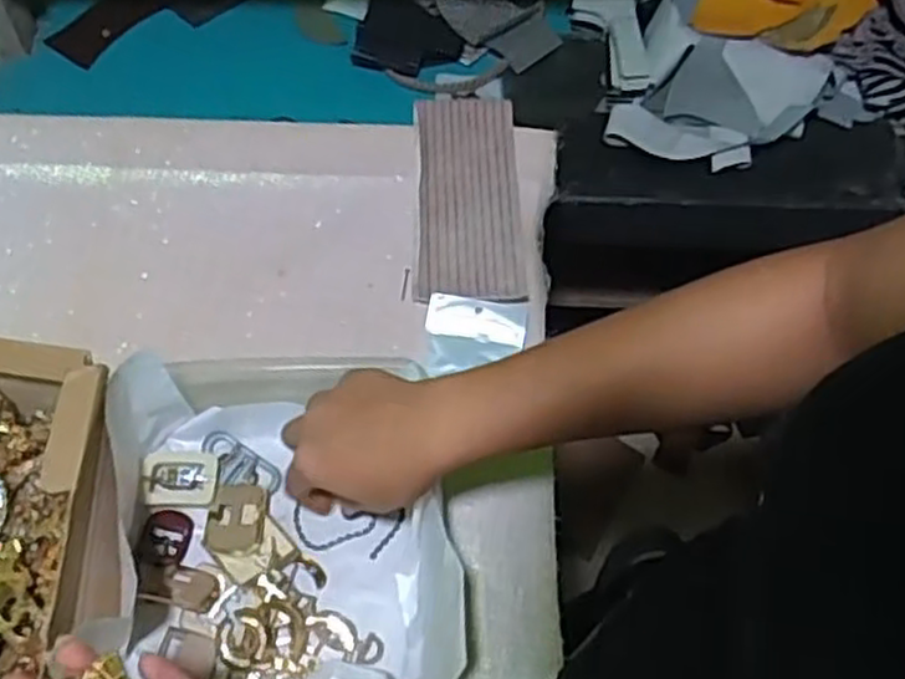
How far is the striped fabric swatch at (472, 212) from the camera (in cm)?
68.3
